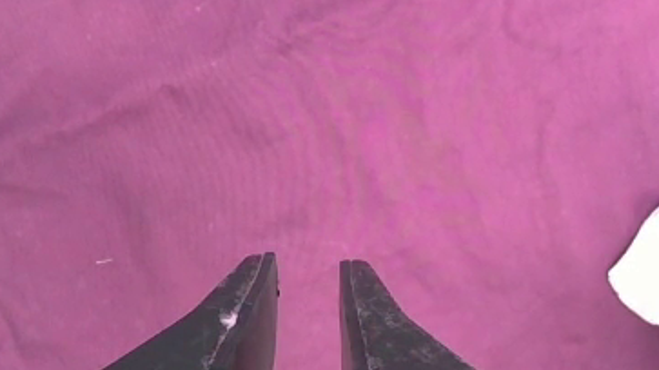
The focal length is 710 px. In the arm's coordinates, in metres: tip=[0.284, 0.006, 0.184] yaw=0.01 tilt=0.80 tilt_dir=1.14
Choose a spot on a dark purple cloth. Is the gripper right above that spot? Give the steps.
Dark purple cloth: at (113, 22)
Where the gripper would land: (159, 161)
Offset right in the image ~ -0.016 m
Offset up in the image ~ 0.058 m
Image right, in the arm's axes = (cos(yaw), sin(yaw)) = (cos(0.01), sin(0.01)) = (1.000, 0.010)
Image up, in the arm's axes = (-sin(yaw), cos(yaw)) = (-0.010, 1.000)
Move = offset right * image right + offset up * image up = -0.016 * (1.000, 0.010) + 0.058 * (-0.010, 1.000) = (-0.017, 0.058) m
Goal = tip + move = (0.284, 0.006) + (-0.017, 0.058) = (0.267, 0.064) m
Distance to move = sqrt((-0.017)**2 + 0.058**2) = 0.060 m
Lined up (within 0.02 m)? 0.060 >= 0.02, so no
